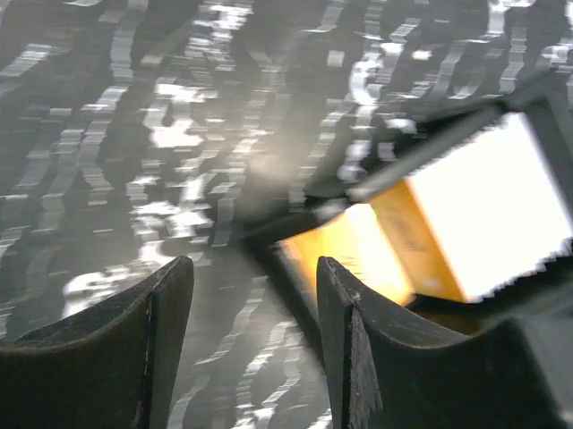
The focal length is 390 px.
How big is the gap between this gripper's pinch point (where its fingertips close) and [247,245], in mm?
108

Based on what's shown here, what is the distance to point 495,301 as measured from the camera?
22.8 cm

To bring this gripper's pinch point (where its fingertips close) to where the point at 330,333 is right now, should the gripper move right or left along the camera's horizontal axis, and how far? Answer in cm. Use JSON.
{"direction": "right", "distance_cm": 2.6}

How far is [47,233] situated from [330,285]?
0.203 meters

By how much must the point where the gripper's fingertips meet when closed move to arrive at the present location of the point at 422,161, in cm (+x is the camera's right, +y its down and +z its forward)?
(7.8, -4.5, 3.9)

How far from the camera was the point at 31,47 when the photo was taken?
8.80 inches

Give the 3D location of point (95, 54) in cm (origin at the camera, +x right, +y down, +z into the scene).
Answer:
(-11.6, -9.7, 23.0)

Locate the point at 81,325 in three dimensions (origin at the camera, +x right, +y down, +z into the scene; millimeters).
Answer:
(-43, 23, 79)

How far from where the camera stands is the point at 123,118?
0.774 ft

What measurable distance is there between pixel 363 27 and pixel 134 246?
20.5 cm

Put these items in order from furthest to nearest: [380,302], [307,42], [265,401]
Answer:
1. [265,401]
2. [307,42]
3. [380,302]

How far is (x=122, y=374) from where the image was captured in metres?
0.076

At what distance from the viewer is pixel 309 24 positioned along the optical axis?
0.248m

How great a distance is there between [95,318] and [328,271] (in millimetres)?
68

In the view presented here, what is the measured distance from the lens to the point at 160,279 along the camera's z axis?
11.4 cm

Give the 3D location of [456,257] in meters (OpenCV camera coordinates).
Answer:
(0.096, 0.025, 0.222)

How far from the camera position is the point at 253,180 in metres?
0.253

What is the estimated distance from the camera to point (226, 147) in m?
0.248

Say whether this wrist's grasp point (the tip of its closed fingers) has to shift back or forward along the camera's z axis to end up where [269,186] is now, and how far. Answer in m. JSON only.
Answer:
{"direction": "forward", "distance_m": 0.106}

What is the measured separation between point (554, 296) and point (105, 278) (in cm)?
26.5

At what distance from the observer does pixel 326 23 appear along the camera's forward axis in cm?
25.0

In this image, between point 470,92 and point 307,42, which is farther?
point 470,92

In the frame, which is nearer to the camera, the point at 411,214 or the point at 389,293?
the point at 411,214

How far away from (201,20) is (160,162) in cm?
9.1

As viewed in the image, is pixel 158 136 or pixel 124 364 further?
pixel 158 136

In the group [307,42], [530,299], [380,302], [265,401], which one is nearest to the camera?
[380,302]

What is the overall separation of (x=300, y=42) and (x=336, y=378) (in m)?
0.211
